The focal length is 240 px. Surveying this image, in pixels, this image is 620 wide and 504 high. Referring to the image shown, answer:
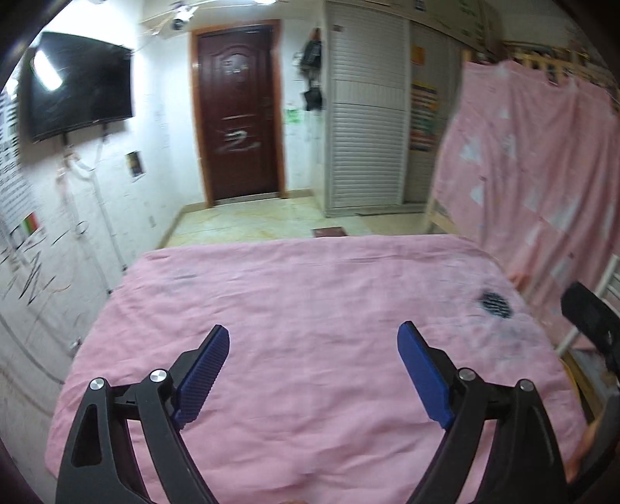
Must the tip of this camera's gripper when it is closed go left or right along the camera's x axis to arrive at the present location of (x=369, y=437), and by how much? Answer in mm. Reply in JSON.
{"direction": "right", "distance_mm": 43}

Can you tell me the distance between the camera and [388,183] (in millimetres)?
2058

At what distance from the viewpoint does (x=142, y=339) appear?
201 millimetres

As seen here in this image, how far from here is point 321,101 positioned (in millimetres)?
1553

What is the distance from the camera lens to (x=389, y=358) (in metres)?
0.195

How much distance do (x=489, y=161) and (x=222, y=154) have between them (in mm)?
2392

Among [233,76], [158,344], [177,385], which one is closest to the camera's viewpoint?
[177,385]

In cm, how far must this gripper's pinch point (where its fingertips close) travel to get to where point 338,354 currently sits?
8.8

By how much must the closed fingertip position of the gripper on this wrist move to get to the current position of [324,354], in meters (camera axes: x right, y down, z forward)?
(0.011, 0.045, 0.071)

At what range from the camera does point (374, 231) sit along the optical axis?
1.943m

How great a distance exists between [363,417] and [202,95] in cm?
271.0

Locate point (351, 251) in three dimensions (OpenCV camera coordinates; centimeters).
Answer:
(5.4, -1.8, 32.3)

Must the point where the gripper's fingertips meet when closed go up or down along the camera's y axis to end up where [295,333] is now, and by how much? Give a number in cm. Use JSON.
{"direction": "down", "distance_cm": 3.2}

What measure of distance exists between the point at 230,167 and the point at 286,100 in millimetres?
932

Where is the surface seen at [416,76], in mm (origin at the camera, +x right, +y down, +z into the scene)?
(951, -1703, 1491)

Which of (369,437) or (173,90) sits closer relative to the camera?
(369,437)

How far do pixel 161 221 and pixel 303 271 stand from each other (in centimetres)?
201.0

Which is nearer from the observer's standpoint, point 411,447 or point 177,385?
point 177,385

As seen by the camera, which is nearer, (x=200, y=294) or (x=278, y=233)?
(x=200, y=294)

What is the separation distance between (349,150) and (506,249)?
1.418 metres

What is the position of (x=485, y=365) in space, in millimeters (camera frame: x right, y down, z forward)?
(172, 99, 173)

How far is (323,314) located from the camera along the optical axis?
0.788 feet

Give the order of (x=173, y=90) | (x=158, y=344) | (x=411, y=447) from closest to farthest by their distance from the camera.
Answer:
(x=411, y=447), (x=158, y=344), (x=173, y=90)

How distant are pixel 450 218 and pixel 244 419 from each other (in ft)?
5.582

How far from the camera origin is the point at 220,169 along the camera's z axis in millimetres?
2290

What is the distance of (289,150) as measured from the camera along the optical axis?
7.486 feet

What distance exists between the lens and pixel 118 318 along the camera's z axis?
22.0cm
